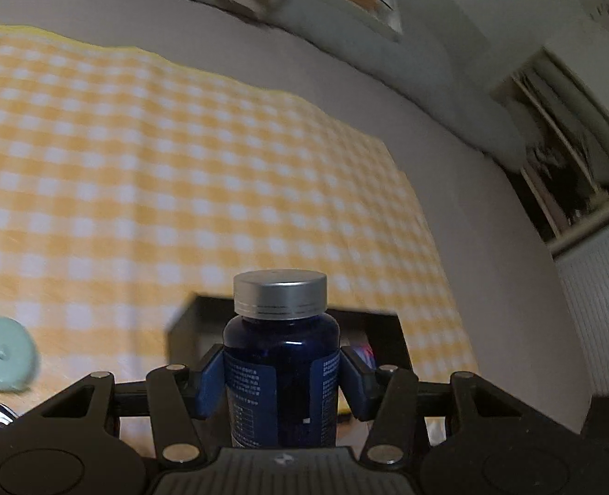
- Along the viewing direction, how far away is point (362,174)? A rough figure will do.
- It's roughly 568mm from the lens.
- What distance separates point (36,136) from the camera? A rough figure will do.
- Approximately 250mm.
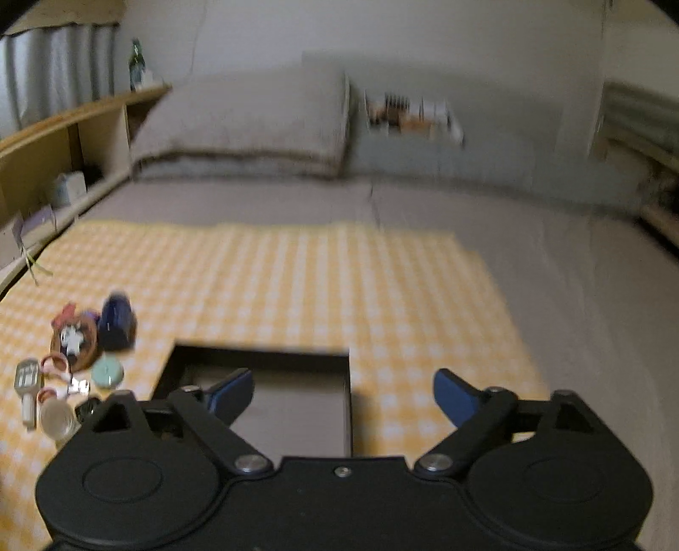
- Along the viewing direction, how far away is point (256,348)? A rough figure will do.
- It's roughly 329mm from the lens.
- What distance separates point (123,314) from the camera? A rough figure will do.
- Approximately 391mm.
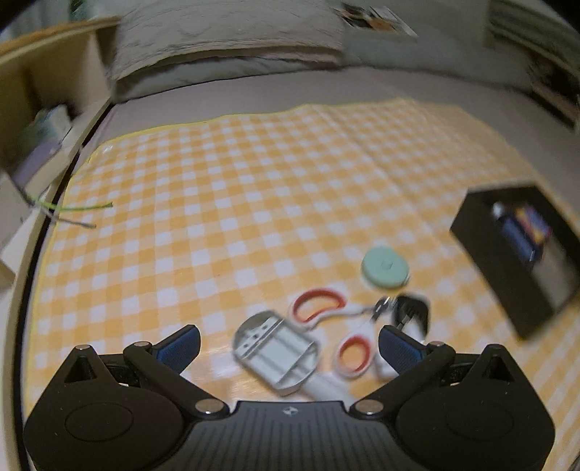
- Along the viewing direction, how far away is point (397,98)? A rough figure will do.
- It's roughly 591mm from the lens.
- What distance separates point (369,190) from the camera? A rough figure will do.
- Approximately 361mm.
